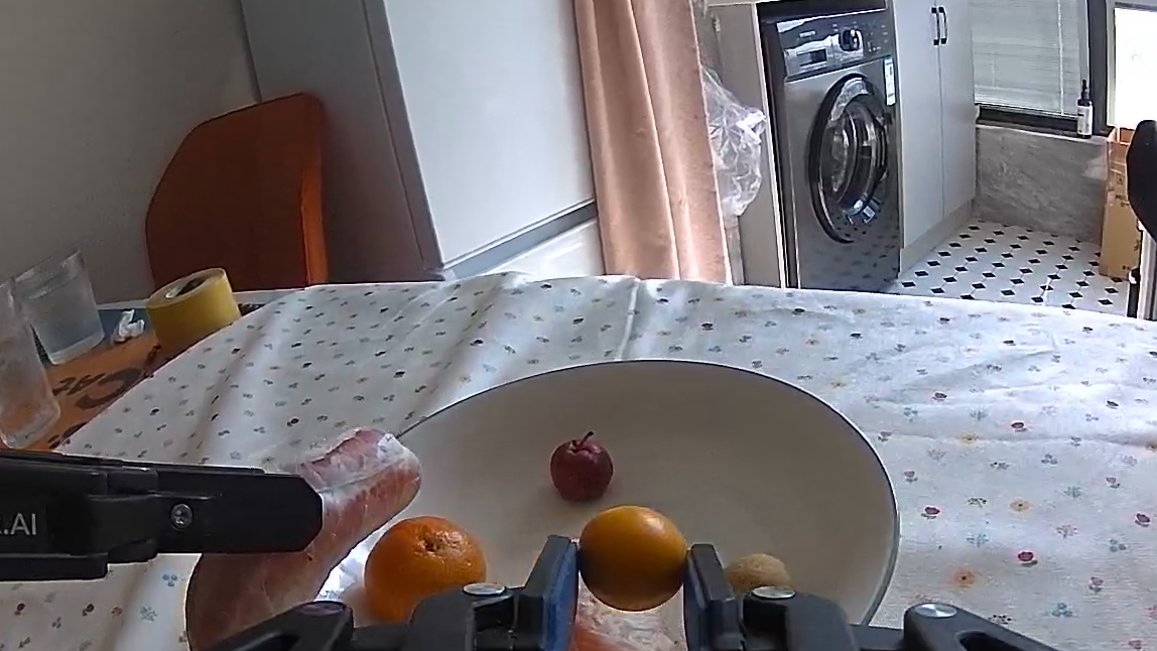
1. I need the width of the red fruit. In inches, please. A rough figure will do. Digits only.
1
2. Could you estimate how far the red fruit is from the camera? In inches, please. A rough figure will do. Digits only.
12
